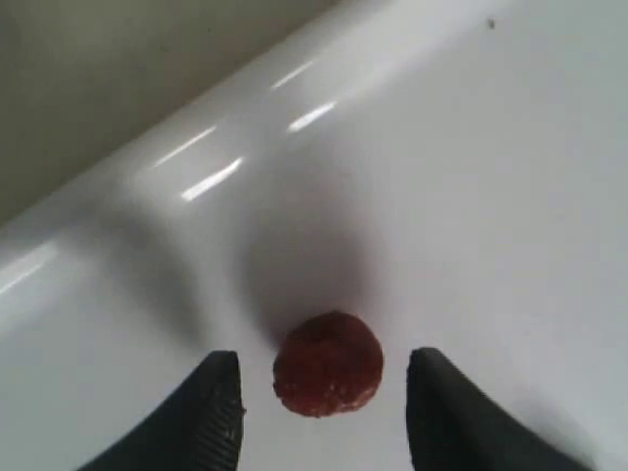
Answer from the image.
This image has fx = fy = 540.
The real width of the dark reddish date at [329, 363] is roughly 2.5 cm.
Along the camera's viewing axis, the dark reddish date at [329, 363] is 11.7 cm out.
